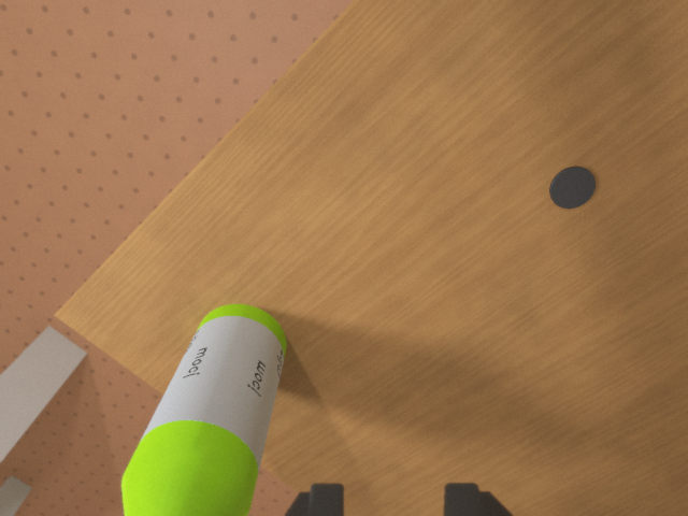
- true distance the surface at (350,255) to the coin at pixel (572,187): 13.9 cm.
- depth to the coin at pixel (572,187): 29.9 cm.
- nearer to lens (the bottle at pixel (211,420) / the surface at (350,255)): The bottle at pixel (211,420).
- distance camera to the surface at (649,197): 30.2 cm.
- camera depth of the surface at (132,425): 153.1 cm.
